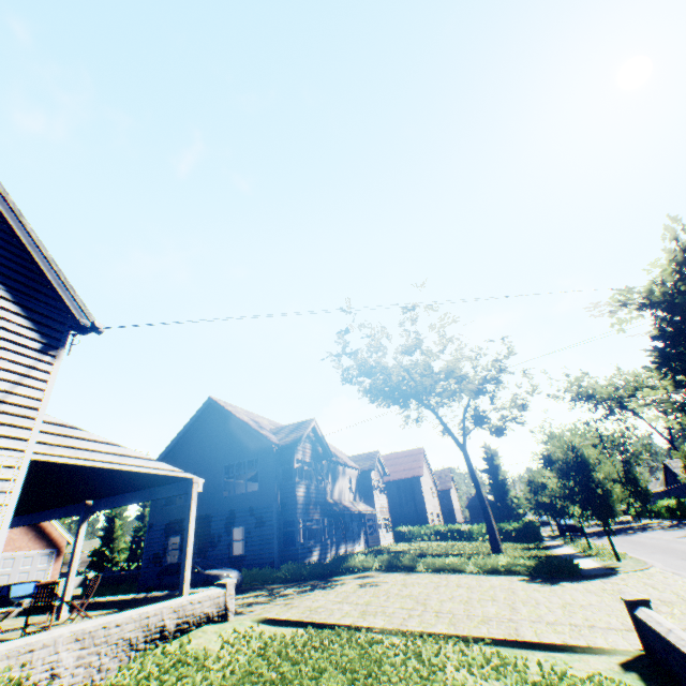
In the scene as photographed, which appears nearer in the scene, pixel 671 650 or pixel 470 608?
pixel 671 650

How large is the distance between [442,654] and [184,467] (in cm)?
2148

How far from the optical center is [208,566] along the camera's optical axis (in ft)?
54.9

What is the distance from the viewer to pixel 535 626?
8.70m

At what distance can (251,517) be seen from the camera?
20.7m

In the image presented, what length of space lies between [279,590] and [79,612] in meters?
7.86

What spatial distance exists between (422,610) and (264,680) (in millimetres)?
5765

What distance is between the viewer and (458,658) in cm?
719

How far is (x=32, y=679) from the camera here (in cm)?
625

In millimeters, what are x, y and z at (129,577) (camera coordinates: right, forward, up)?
(-13901, 22297, -15225)

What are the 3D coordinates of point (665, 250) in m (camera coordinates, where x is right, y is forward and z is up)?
(5.86, 6.24, 1.69)

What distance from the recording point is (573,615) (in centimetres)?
952

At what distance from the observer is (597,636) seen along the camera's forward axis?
792 centimetres

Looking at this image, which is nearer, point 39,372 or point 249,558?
point 39,372

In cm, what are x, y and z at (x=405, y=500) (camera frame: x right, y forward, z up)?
(806, 4406, -2017)

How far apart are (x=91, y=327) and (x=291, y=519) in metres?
16.0

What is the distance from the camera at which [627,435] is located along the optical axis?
57.7m

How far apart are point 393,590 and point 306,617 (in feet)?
16.2

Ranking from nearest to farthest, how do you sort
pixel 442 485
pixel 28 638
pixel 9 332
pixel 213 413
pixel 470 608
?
pixel 28 638 < pixel 9 332 < pixel 470 608 < pixel 213 413 < pixel 442 485

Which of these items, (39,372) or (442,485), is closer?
(39,372)

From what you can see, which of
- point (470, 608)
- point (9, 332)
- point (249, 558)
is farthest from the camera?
point (249, 558)

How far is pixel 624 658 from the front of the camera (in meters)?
6.91

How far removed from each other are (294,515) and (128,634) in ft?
42.8
